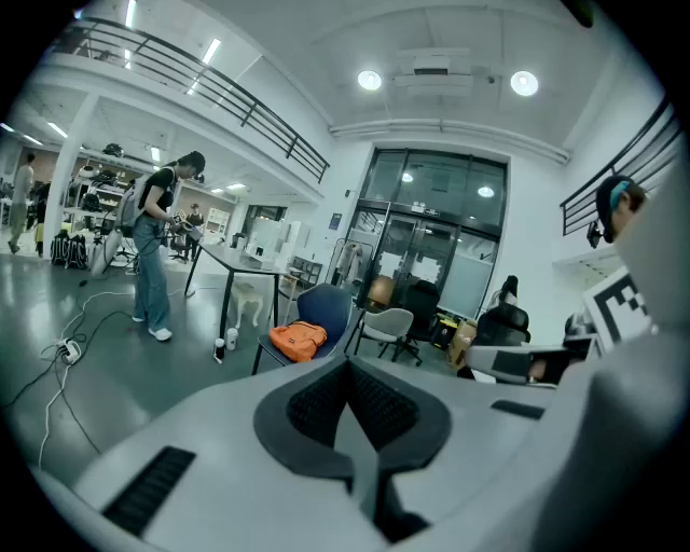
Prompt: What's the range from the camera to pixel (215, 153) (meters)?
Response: Depth: 2.45 m.

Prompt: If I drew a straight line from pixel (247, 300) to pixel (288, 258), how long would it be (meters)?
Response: 2.84 m or so.

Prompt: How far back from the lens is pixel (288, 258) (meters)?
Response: Roughly 4.23 m from the viewpoint.

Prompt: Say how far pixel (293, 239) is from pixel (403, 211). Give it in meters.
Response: They're about 2.95 m apart.

